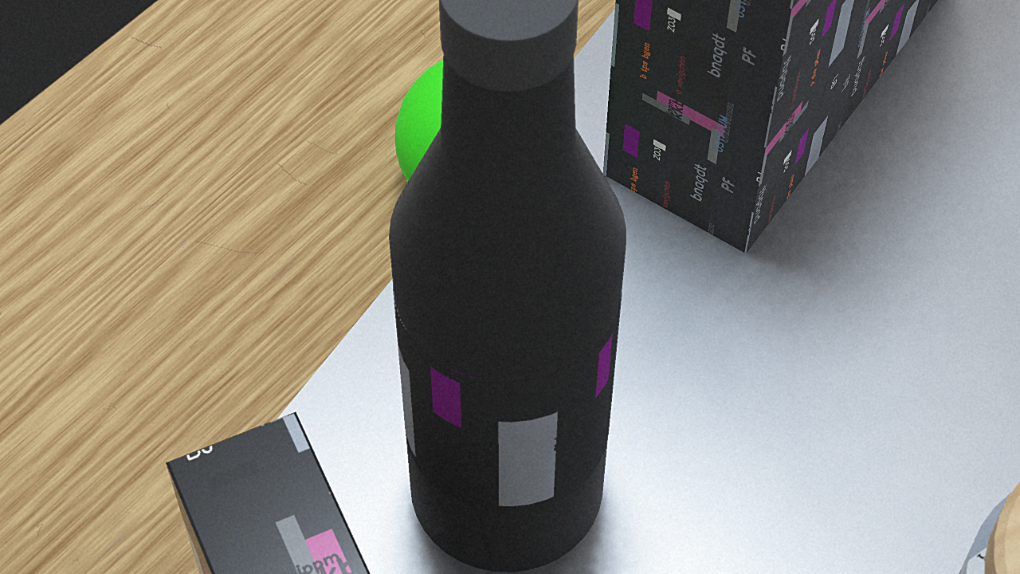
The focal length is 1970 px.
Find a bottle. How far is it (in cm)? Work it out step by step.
Position in the image: (507, 295)
Opposite edges: (393, 286), (621, 286)
Span in pixels = 621 - 393 = 228 px
Actual span ≈ 5.7 cm
Depth = focal length * actual span / span in pixels = 1970 * 5.7 / 228 = 49.2 cm
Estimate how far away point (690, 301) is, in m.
0.65
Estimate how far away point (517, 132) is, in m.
0.44
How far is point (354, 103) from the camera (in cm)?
69.5
